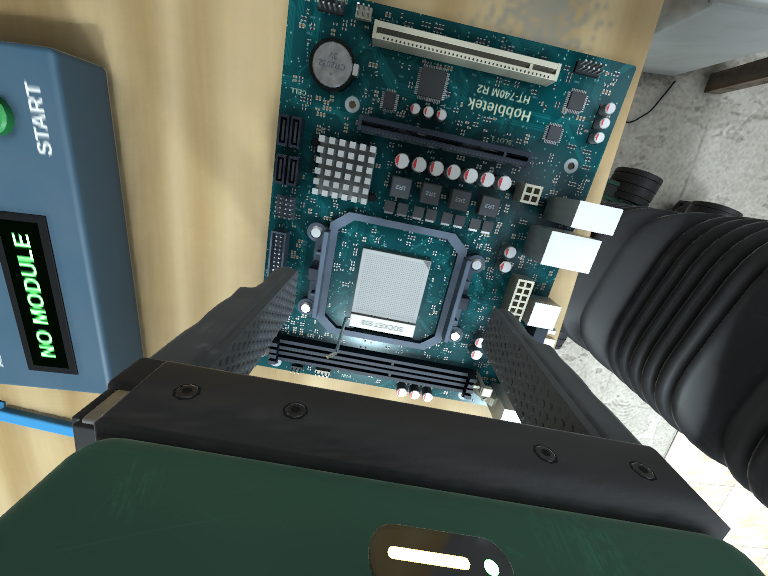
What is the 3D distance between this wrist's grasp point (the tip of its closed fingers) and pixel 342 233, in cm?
5.6

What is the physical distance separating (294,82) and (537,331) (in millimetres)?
197

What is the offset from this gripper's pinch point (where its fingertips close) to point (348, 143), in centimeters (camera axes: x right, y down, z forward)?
(-2.4, -9.0, -0.1)

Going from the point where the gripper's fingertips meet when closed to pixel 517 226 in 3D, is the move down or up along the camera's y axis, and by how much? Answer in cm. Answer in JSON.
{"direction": "up", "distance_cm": 4.8}

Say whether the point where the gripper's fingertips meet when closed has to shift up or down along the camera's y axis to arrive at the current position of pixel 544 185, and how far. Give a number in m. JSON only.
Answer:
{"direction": "up", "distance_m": 0.070}

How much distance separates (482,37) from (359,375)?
8.19 inches

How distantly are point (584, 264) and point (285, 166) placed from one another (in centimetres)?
16.8

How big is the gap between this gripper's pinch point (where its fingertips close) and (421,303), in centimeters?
3.7

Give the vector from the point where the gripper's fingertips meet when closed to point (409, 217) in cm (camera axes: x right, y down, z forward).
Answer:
(1.0, -5.3, 1.4)

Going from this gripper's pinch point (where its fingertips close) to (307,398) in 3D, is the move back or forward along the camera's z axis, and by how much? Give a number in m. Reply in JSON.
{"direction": "back", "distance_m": 0.116}

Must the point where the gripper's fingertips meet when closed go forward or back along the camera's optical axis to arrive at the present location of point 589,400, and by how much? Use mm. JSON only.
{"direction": "back", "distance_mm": 74}

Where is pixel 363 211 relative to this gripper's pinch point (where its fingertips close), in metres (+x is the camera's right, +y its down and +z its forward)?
(-0.017, -0.056, 0.013)

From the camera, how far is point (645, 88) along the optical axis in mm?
861

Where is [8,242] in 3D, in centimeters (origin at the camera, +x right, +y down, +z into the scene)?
(-19.0, -2.3, 17.2)

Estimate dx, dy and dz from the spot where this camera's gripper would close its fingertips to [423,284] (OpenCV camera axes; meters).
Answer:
(0.019, -0.014, 0.023)

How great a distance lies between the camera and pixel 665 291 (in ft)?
1.50

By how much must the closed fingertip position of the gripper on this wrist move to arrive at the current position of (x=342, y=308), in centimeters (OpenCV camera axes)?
(-3.2, 0.2, 3.3)

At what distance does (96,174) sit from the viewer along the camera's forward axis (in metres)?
0.17

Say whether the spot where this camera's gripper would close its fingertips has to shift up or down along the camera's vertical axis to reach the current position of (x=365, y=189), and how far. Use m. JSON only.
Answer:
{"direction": "up", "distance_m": 0.065}

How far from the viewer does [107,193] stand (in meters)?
0.18
